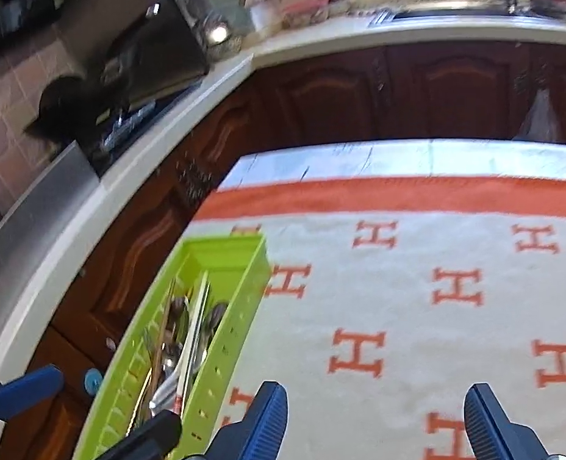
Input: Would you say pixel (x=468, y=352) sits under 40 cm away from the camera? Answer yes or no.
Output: Yes.
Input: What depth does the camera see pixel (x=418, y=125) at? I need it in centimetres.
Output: Pixel (x=418, y=125) lies at roughly 94.9 cm from the camera.
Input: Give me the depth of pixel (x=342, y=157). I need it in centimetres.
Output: The camera is separated from pixel (x=342, y=157) by 56.7 cm.
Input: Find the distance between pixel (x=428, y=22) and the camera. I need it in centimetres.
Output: From where the picture was taken, pixel (x=428, y=22) is about 79.6 cm away.
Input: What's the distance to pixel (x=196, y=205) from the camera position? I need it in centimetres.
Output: From where the picture was taken, pixel (x=196, y=205) is about 76.9 cm away.
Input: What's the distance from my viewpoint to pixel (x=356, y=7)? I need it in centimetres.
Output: The distance between the lens and pixel (x=356, y=7) is 122.8 cm.
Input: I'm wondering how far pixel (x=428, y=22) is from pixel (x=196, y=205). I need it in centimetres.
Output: From pixel (x=196, y=205) to pixel (x=428, y=22) it is 70.4 cm.
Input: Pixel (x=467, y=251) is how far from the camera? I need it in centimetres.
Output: From the lens, pixel (x=467, y=251) is about 34.3 cm away.
